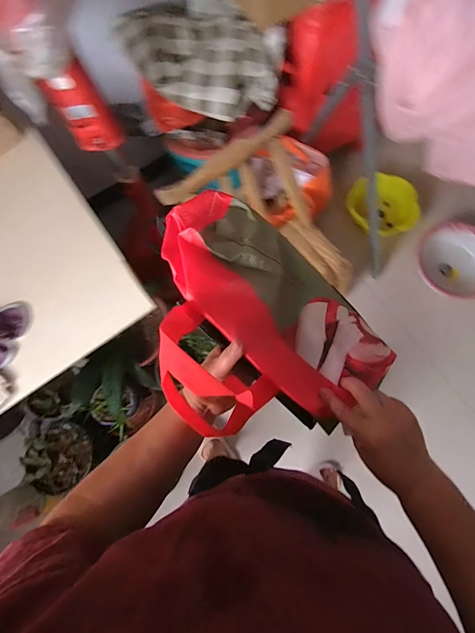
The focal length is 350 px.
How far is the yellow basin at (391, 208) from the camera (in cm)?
141.6
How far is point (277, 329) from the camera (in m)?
0.368
